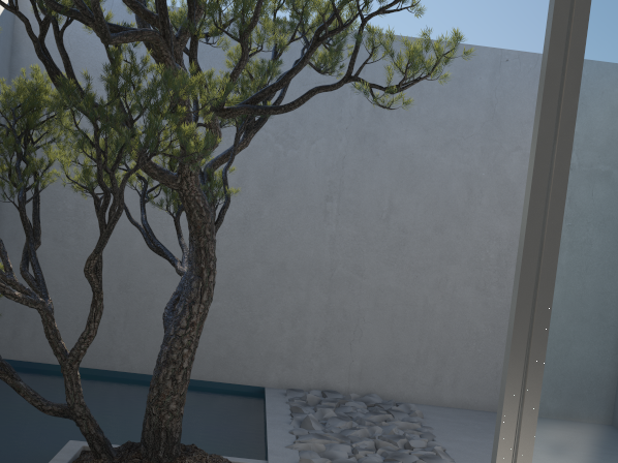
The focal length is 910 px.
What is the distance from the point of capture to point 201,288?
395 cm

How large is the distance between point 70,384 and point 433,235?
3721 millimetres

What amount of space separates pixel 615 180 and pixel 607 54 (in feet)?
0.48

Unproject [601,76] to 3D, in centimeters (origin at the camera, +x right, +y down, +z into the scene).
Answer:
(34, -18, 107)

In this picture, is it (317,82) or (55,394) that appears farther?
(317,82)

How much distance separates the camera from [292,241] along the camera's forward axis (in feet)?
22.7

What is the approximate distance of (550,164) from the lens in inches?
41.7

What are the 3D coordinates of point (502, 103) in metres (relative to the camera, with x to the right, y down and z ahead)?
(1.47, -0.96, 7.02)

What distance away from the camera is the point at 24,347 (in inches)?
268

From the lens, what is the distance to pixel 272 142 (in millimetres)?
6919

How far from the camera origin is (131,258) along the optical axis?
685cm

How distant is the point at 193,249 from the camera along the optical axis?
13.2 ft

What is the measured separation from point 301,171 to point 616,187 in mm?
5881

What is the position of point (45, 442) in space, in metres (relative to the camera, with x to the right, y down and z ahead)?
(-1.34, 1.08, 4.59)

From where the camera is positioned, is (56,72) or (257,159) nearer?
(56,72)

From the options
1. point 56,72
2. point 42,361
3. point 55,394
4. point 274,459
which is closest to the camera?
point 56,72

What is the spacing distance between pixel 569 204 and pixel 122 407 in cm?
501

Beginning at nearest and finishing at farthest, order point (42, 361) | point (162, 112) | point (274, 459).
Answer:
point (162, 112) < point (274, 459) < point (42, 361)

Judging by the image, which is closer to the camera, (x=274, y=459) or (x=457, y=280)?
(x=274, y=459)

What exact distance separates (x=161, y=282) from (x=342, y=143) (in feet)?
5.65

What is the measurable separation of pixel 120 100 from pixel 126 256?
345 centimetres

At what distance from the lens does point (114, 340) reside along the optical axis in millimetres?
6835

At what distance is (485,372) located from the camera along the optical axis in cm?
699
